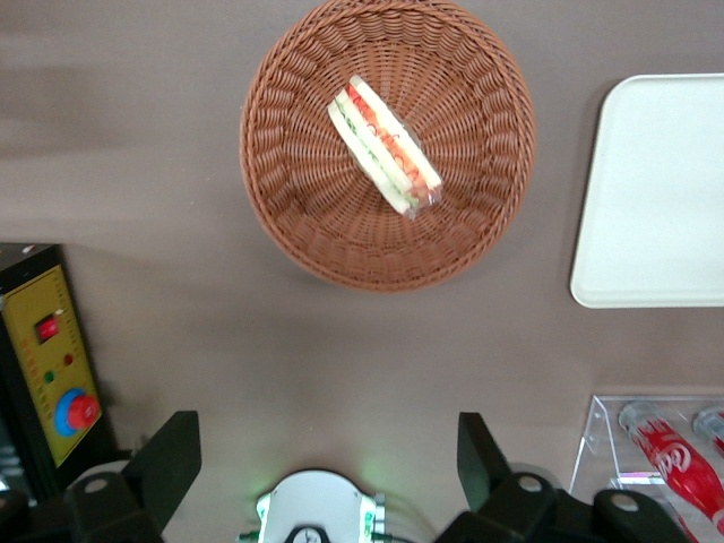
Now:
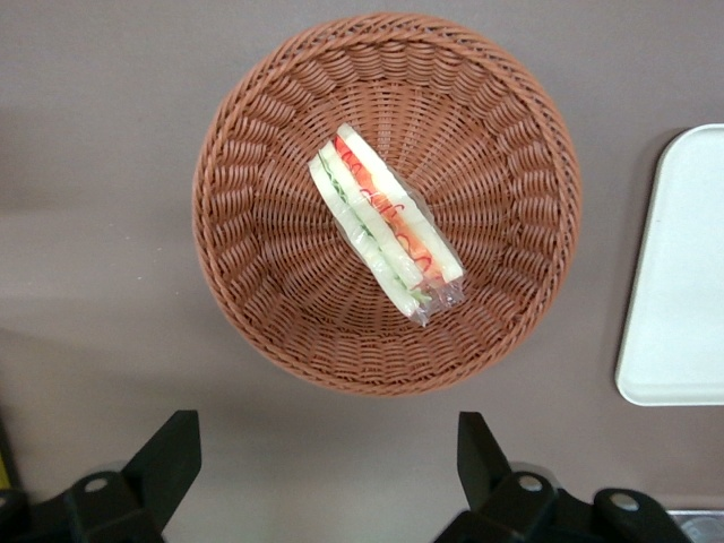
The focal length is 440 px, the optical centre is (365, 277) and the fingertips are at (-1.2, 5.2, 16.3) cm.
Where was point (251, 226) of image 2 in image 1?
[282, 158]
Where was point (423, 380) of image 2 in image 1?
[415, 279]
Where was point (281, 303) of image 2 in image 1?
[304, 221]
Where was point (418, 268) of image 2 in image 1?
[409, 178]
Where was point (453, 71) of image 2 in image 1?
[437, 33]
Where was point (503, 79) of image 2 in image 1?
[475, 39]
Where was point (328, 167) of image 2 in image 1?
[343, 109]
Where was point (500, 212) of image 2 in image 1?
[476, 146]
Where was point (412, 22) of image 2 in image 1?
out of view
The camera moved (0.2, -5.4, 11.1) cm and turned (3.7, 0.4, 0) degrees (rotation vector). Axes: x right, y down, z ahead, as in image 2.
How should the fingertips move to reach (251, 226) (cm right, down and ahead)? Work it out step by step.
Match in image 1: (282, 158)
Lens distortion: small
Corrected for the turn = (282, 158) rotated by (-3.7, -0.4, 0) degrees = (280, 188)
Disparity in y = 188 - 226 = -38 px
Pixels from centre = 188 - 277 = -89 px
Depth = (focal length * move down - pixels from centre * move ahead) / disparity = (440 * (-5.4) - (-89) * 11.1) / (-38) = (-2376 - (-987.9)) / (-38) = -1388.1 / (-38) = 36.5 cm
Right of the camera = (x - centre x) * depth / focal length = (251 - 365) * 36.5 / 440 = -9.5 cm
Down from the camera = (y - centre y) * depth / focal length = (226 - 277) * 36.5 / 440 = -4.2 cm
Offset = (right, down, depth) - fingertips = (-9.5, -4.2, 36.5) - (-1.2, 5.2, 16.3) = (-8.3, -9.4, 20.2) cm
Between the fingers? no
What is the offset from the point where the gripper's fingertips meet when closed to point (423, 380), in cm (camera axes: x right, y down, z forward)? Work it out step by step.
Match in image 1: (415, 279)
Lens distortion: small
Corrected for the turn = (415, 279) rotated by (-3.7, -0.4, 0) degrees = (412, 307)
Disparity in y = 307 - 380 = -73 px
Pixels from centre = 307 - 277 = 30 px
Depth = (focal length * move down - pixels from centre * move ahead) / disparity = (440 * (-5.4) - 30 * 11.1) / (-73) = (-2376 - 333) / (-73) = -2709 / (-73) = 37.1 cm
Right of the camera = (x - centre x) * depth / focal length = (423 - 365) * 37.1 / 440 = 4.9 cm
Down from the camera = (y - centre y) * depth / focal length = (380 - 277) * 37.1 / 440 = 8.7 cm
Offset = (right, down, depth) - fingertips = (4.9, 8.7, 37.1) - (-1.2, 5.2, 16.3) = (6.1, 3.5, 20.8) cm
Between the fingers? no
